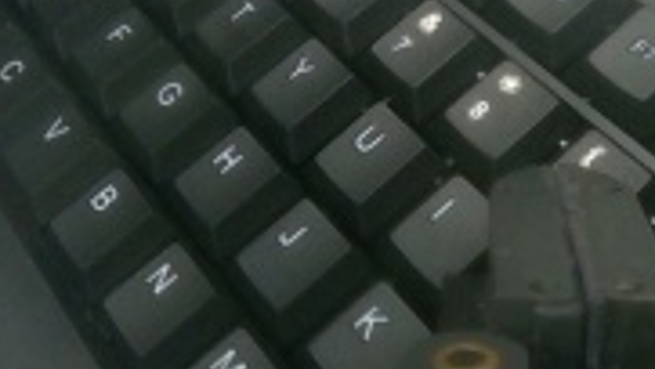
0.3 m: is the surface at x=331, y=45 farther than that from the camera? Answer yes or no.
no
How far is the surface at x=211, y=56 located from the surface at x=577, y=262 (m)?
0.086 m
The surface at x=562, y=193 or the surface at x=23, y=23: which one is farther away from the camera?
the surface at x=23, y=23
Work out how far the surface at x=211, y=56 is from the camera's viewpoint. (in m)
0.143 m
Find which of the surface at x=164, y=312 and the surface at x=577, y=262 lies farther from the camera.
the surface at x=164, y=312
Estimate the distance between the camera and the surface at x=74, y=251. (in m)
0.133 m
